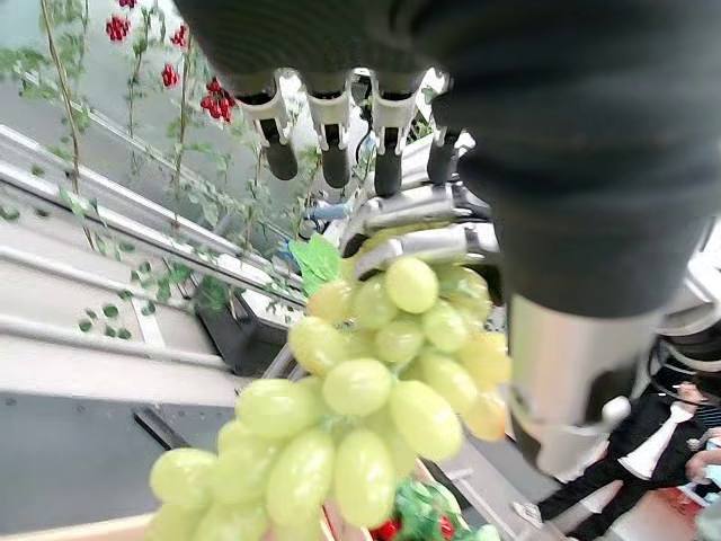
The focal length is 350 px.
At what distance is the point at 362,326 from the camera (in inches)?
7.03

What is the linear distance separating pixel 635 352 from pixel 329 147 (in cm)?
13.0

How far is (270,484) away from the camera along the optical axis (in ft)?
0.43

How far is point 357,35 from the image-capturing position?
2.55 inches

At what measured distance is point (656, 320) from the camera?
0.08m

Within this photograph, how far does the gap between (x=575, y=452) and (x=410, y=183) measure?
0.14 metres

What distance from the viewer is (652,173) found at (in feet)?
0.17

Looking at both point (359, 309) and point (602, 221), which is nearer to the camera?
point (602, 221)

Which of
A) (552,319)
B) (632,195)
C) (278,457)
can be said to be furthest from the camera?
(278,457)

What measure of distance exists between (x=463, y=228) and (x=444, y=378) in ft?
0.23

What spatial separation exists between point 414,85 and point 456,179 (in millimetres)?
67

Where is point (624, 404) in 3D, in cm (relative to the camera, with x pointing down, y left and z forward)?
(3.1, -7.0, 9.6)

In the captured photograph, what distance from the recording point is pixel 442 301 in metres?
0.17

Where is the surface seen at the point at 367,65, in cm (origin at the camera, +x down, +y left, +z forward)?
(-4.8, 0.0, 7.5)

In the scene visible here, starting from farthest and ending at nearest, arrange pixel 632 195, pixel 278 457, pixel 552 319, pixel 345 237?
pixel 345 237
pixel 278 457
pixel 552 319
pixel 632 195

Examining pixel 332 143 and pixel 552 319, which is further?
pixel 332 143

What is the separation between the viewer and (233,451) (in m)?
0.14

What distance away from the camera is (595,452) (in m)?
0.12

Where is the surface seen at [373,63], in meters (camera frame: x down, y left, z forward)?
(-0.047, -0.001, 0.073)

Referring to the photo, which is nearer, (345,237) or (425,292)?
(425,292)

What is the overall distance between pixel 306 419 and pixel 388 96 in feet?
0.42

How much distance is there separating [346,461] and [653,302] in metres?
0.11

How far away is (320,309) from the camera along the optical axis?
0.661 ft
